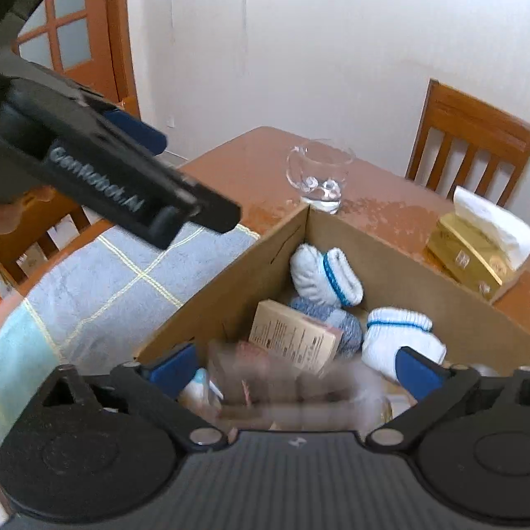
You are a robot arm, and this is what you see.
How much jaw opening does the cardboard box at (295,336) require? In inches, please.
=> 1.7 inches
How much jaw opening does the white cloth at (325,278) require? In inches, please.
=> 2.8 inches
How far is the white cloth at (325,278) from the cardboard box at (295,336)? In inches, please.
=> 2.9 inches
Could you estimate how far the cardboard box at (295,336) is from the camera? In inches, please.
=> 10.2 inches
